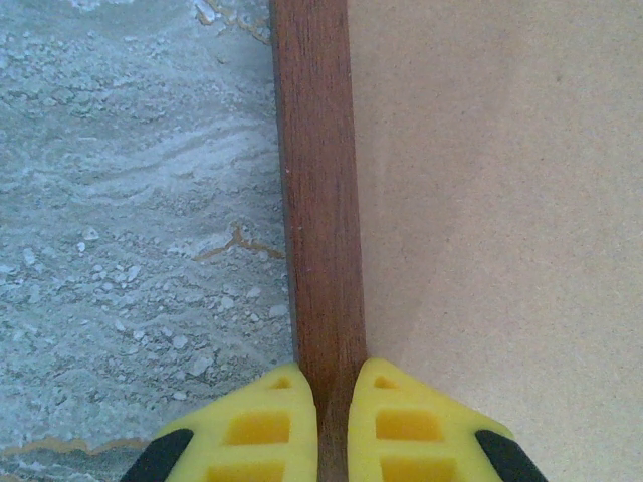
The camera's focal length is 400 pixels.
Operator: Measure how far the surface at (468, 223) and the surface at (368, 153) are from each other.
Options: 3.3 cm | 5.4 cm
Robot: 3.3 cm
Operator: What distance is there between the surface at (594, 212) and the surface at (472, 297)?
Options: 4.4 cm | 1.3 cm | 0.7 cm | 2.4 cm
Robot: 4.4 cm
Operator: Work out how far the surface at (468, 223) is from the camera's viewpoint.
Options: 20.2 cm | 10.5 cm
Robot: 10.5 cm
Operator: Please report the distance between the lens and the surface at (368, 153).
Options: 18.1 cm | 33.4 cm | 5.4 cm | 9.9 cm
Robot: 9.9 cm
